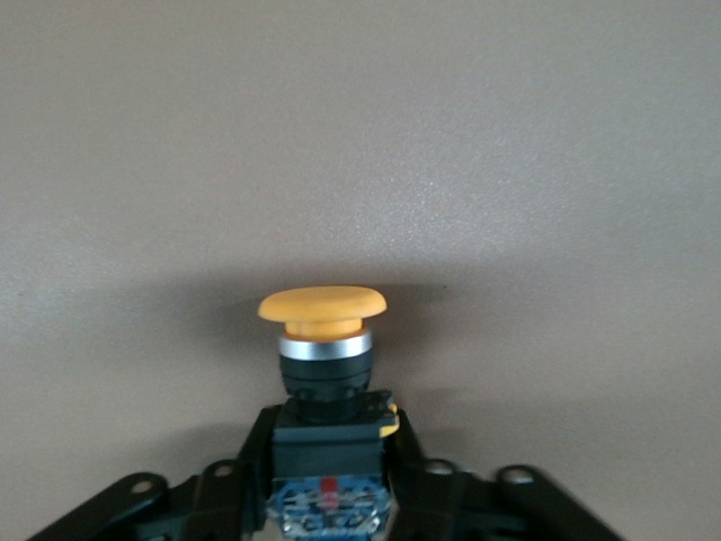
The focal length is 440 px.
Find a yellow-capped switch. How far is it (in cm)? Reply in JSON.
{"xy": [327, 312], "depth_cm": 12.6}
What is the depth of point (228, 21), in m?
0.15
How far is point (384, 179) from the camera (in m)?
0.15
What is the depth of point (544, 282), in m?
0.14
